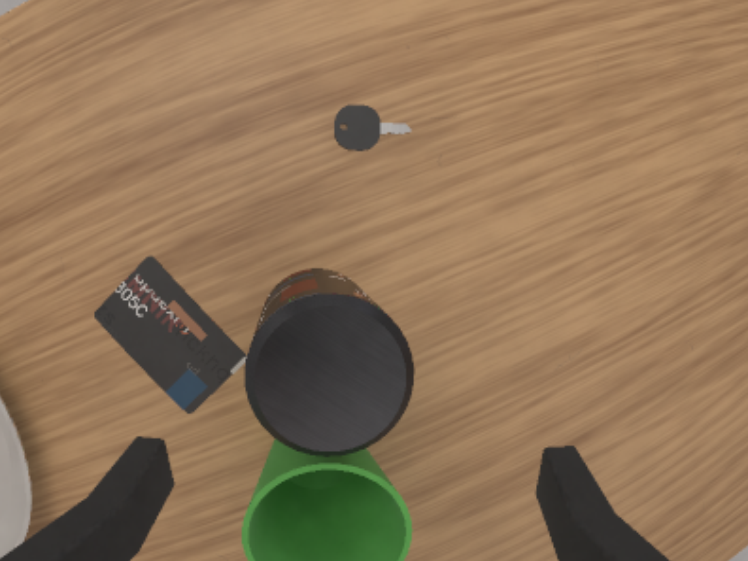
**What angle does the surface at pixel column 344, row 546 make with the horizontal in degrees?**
83

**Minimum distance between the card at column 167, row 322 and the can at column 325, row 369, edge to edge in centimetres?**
1.4

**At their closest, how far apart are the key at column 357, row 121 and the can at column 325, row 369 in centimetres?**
7.1

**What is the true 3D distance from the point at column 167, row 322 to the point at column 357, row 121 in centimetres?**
16.4

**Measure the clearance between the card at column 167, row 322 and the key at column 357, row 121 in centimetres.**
12.5

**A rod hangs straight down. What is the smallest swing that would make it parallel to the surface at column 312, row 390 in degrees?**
90

